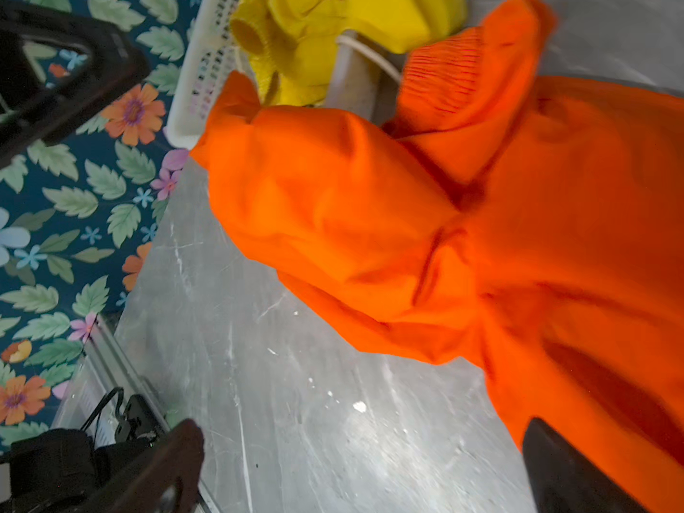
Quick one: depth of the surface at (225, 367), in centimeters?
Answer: I'd say 42.1 cm.
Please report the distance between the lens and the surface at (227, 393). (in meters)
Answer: Maybe 0.409 m.
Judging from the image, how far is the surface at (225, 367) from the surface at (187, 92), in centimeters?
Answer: 33.0 cm or so.
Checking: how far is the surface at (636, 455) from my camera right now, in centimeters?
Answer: It's about 16.2 cm away.
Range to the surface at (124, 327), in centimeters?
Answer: I'd say 58.6 cm.
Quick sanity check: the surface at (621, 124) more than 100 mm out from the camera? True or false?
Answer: True.
